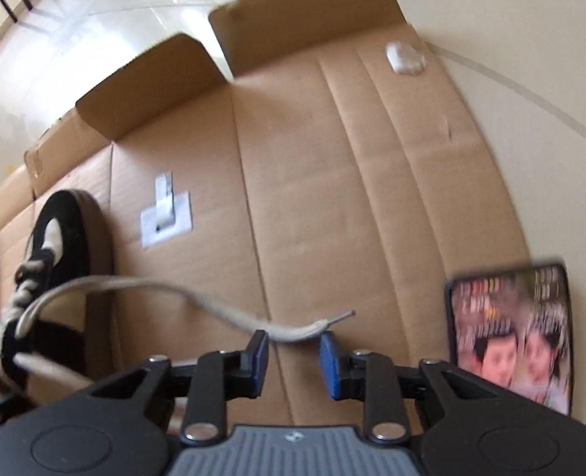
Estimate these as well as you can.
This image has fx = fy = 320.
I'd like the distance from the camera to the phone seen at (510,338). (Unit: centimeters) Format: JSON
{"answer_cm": 12.8}
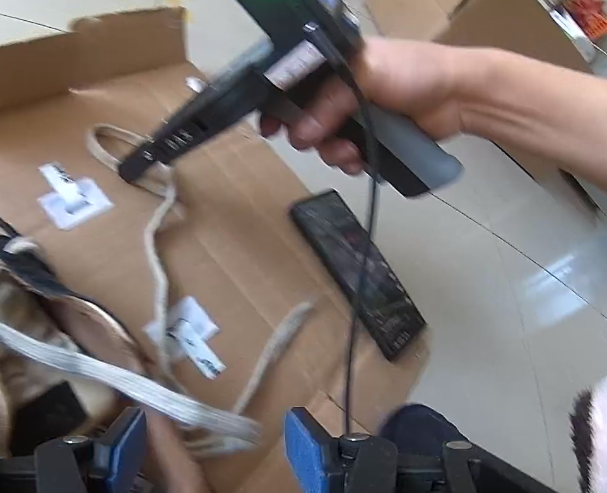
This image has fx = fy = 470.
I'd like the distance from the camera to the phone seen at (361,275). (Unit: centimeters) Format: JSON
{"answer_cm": 41.7}
